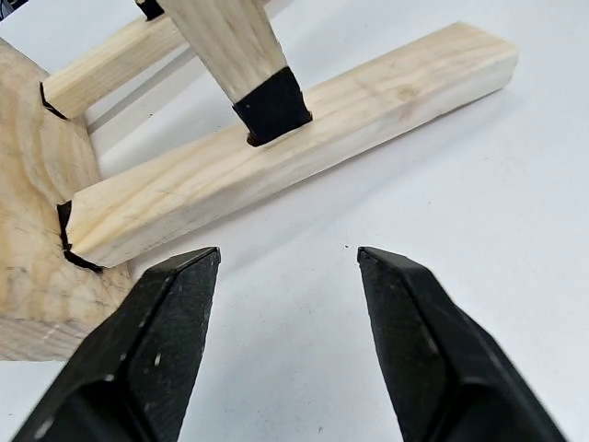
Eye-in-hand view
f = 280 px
Which is farther away in this picture, point (447, 244) or point (282, 223)? Return JSON. -> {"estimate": "point (282, 223)"}
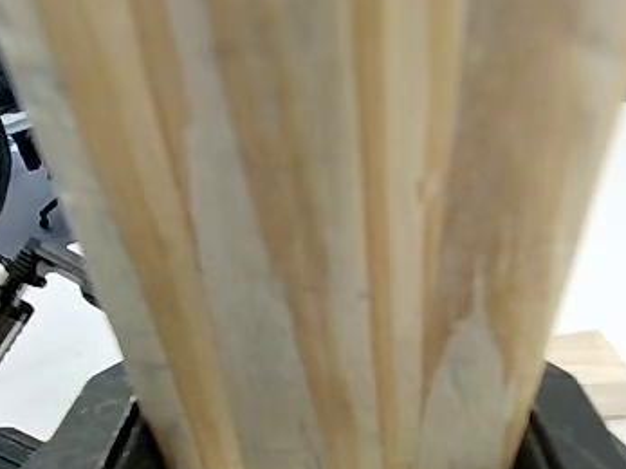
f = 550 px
Which is farther away in this picture, point (202, 388) or point (616, 392)? Return JSON. -> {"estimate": "point (616, 392)"}
